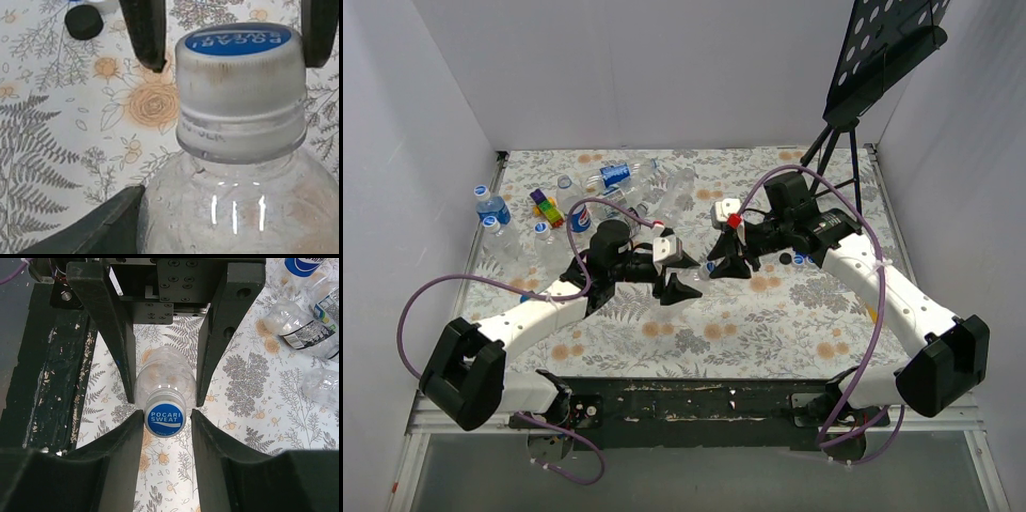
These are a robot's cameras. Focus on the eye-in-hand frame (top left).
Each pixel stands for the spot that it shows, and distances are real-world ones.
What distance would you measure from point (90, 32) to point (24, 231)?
17.1cm

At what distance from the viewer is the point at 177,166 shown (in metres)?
0.13

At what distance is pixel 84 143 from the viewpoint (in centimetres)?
37.8

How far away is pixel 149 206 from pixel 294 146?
0.140ft

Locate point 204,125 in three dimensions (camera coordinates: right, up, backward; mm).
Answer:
(8, 0, -110)

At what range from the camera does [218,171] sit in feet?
0.38

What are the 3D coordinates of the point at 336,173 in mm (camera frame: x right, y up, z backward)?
(117, -33, -333)

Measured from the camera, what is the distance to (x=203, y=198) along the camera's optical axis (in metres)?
0.12

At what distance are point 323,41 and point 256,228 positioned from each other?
0.149ft

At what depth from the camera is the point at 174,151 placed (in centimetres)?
36.3

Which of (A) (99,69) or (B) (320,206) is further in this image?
(A) (99,69)

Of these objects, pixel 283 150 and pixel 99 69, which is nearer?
pixel 283 150

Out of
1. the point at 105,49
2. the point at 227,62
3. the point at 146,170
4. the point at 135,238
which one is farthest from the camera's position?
the point at 105,49

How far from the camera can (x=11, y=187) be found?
36.9 centimetres

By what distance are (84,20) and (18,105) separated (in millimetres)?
88

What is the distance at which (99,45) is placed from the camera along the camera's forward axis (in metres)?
0.43

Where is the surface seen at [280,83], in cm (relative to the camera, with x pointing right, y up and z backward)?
(2.4, 0.9, -10.5)

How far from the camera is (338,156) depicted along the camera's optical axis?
0.34 m

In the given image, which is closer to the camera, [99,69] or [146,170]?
[146,170]

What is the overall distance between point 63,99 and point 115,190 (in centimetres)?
9.1

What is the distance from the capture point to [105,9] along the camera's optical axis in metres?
0.44

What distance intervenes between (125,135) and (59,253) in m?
0.28

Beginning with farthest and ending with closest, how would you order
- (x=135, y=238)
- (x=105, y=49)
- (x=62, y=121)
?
(x=105, y=49), (x=62, y=121), (x=135, y=238)
